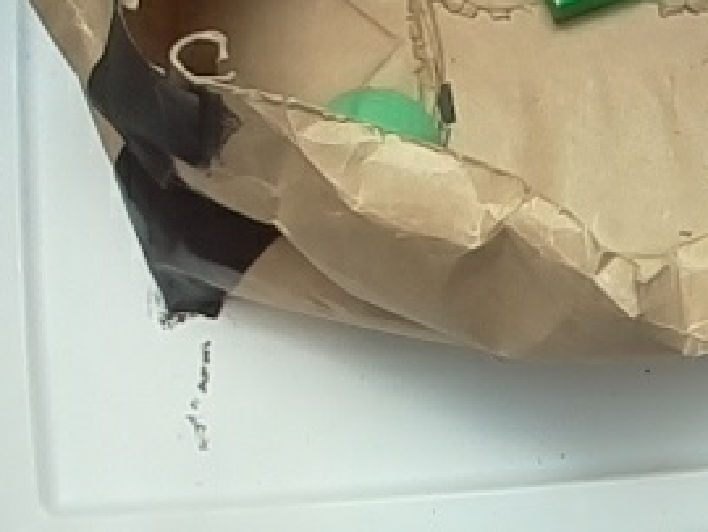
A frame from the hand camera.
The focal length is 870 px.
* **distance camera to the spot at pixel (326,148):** 18.8 cm
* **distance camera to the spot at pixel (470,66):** 29.6 cm
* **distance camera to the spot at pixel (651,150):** 28.3 cm
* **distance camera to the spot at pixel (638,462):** 26.8 cm
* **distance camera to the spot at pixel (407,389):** 28.3 cm
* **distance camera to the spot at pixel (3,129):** 31.6 cm
